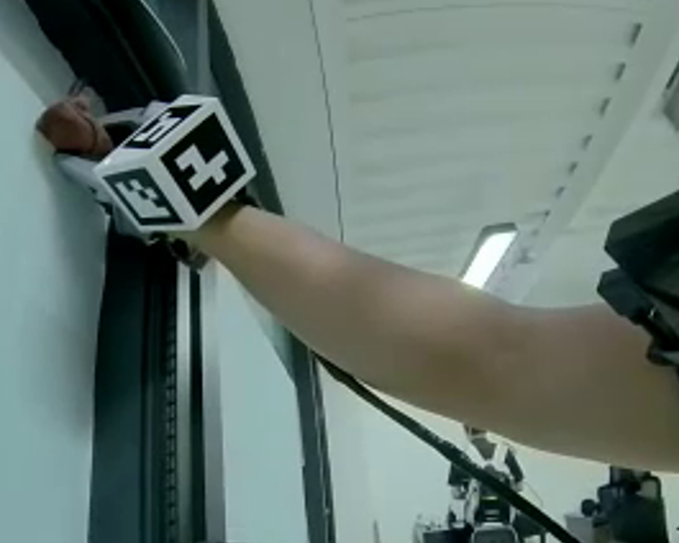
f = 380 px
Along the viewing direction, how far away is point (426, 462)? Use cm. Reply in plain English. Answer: Approximately 320 cm.
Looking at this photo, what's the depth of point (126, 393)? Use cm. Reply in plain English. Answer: Approximately 31 cm.
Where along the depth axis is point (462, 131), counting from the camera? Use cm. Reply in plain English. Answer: Its depth is about 216 cm.
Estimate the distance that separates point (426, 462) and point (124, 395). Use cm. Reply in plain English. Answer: That's roughly 342 cm.
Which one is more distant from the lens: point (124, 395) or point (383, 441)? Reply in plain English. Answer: Point (383, 441) is farther.
